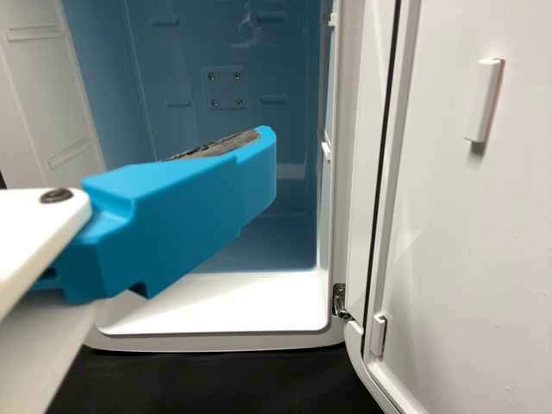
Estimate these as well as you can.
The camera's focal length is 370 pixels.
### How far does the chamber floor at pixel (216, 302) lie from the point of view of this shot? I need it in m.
About 0.372 meters.

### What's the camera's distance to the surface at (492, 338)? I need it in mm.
About 185 millimeters.

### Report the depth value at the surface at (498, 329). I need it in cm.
About 18.1 centimeters.

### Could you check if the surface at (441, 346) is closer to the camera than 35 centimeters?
Yes.

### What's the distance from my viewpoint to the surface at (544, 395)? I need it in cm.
About 16.5 centimeters.

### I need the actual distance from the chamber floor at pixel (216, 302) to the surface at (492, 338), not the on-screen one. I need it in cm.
About 24.9 centimeters.

